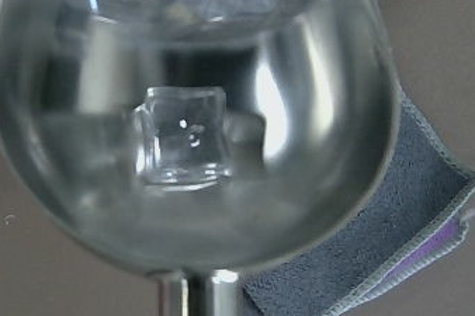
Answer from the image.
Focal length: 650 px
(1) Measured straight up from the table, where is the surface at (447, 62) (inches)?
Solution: 0.0
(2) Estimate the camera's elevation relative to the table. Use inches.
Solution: 12.7
